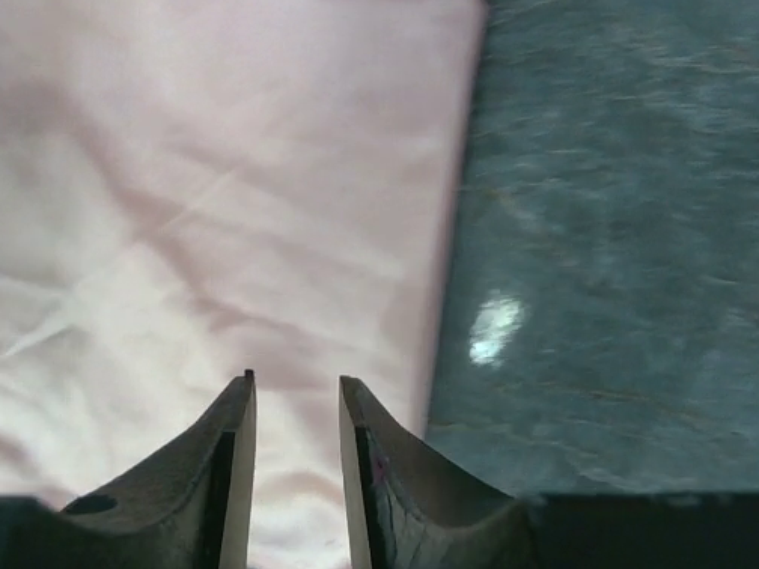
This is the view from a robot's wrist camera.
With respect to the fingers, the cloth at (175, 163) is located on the left.
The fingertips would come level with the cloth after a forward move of 11.7 cm.
